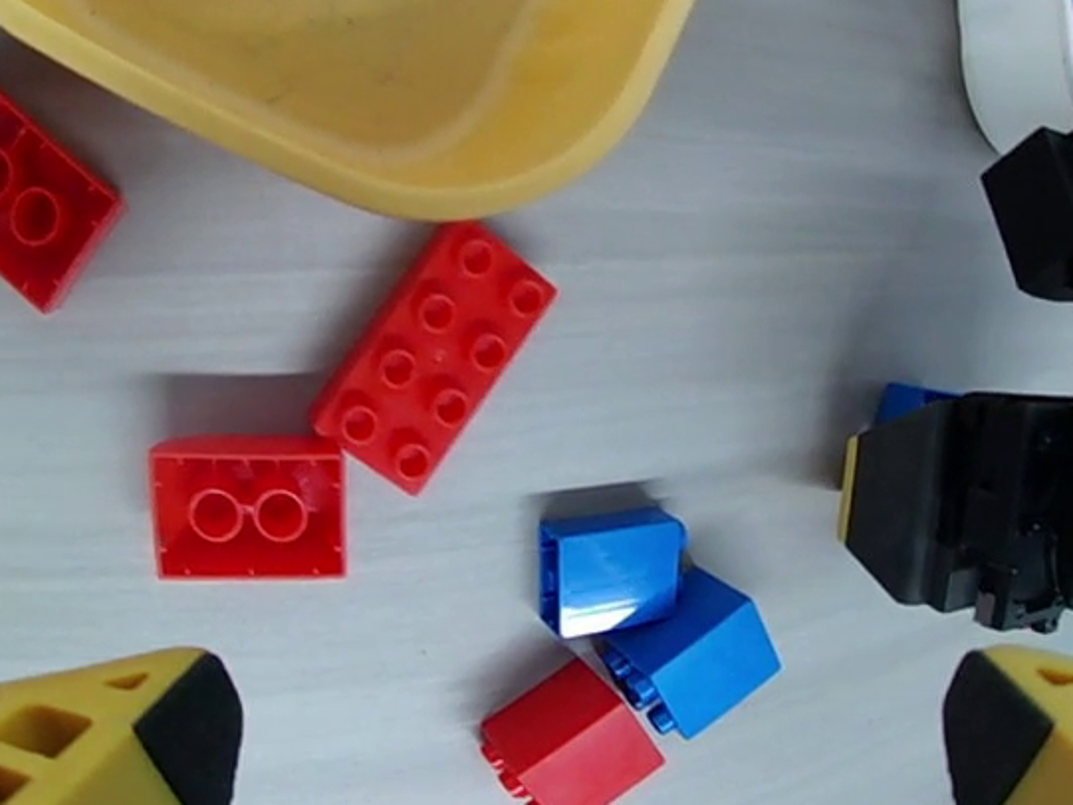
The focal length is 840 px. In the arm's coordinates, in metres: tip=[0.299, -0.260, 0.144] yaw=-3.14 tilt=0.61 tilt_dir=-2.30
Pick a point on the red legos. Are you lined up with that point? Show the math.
Red legos: at (431, 353)
Going straight down, the gripper lands at: (352, 482)
Offset right in the picture ≈ 0.016 m
Offset up in the picture ≈ 0.035 m
Picture right, in the arm's axes = (cos(yaw), sin(yaw)) = (cos(-3.14), sin(-3.14)) = (-1.000, -0.002)
Picture up, in the arm's axes = (-sin(yaw), cos(yaw)) = (0.002, -1.000)
Move = offset right × picture right + offset up × picture up = 0.016 × (-1.000, -0.002) + 0.035 × (0.002, -1.000) = (-0.016, -0.035) m
Goal = tip + move = (0.299, -0.260) + (-0.016, -0.035) = (0.283, -0.295) m
Length of the move = √((-0.016)² + (-0.035)²) = 0.038 m
Lined up (within 0.02 m)? 0.038 ≥ 0.02, so no
